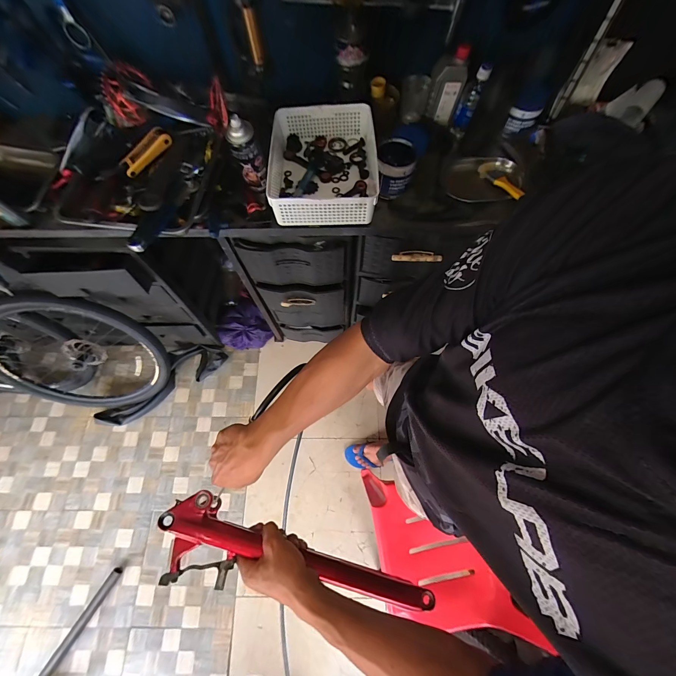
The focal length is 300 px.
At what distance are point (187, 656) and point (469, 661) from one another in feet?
4.575

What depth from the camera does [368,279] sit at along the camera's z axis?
98.5cm

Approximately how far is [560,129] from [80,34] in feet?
3.862

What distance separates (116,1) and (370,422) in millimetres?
1522

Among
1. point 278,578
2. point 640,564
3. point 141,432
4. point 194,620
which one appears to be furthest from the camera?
point 141,432

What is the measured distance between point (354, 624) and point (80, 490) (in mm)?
1572

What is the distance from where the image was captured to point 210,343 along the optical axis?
4.954ft

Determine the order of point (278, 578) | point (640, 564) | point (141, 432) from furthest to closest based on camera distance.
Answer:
point (141, 432) → point (278, 578) → point (640, 564)

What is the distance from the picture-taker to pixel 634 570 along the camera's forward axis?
170mm

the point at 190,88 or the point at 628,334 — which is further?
the point at 190,88

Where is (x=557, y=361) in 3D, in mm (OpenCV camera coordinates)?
(152, 16, 204)

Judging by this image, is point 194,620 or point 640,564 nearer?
point 640,564

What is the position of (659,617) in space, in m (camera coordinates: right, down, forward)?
(0.178, 0.154, 0.163)

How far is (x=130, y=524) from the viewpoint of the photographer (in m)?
1.286

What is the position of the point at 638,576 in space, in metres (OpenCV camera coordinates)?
(0.172, 0.137, 0.169)

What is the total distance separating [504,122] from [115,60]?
3.268 ft

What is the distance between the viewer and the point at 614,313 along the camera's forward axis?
18.2cm

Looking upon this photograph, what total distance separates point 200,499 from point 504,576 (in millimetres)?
408

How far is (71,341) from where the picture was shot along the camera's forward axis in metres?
1.189

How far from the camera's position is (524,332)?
22.7 centimetres

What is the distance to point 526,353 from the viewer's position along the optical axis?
22.5cm

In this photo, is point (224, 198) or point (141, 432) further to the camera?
point (141, 432)

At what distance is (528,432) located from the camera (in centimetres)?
22.7
